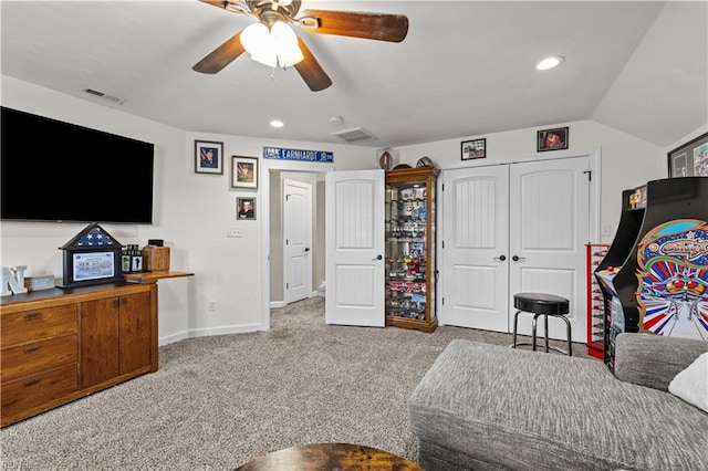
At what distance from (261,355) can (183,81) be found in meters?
2.50

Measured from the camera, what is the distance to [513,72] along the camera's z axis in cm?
236

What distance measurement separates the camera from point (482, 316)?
3.95 m

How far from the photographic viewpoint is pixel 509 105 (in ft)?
9.84

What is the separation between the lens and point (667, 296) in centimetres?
178

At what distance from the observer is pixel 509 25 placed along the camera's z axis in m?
1.82

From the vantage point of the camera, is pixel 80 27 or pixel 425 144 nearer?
pixel 80 27

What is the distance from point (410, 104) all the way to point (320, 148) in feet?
5.30

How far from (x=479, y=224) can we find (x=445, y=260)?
24.2 inches

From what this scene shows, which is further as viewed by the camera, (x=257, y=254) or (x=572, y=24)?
(x=257, y=254)

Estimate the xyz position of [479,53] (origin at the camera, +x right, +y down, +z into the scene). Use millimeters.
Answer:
(821, -1190, 2107)

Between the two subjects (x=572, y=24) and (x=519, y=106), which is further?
(x=519, y=106)

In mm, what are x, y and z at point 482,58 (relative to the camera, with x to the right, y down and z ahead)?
(866, -1193, 2164)

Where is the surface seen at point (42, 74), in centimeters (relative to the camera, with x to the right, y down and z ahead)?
(-231, -119, 239)

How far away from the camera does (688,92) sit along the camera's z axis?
2168mm

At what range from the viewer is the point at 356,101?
9.54ft

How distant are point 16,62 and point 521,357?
12.4 feet

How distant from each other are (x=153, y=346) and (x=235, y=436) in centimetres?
138

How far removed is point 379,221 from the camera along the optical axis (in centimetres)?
409

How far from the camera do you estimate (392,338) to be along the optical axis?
11.9 feet

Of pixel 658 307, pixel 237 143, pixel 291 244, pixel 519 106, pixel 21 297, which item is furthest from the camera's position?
pixel 291 244

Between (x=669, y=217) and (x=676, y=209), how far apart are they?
0.17ft

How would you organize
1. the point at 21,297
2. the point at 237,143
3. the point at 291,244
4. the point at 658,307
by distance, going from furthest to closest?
1. the point at 291,244
2. the point at 237,143
3. the point at 21,297
4. the point at 658,307
